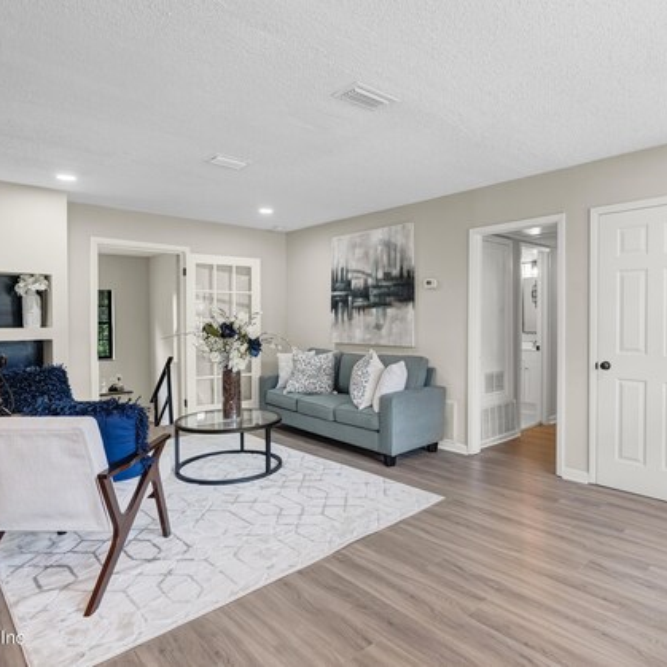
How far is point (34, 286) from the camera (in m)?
4.227
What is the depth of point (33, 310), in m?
4.250
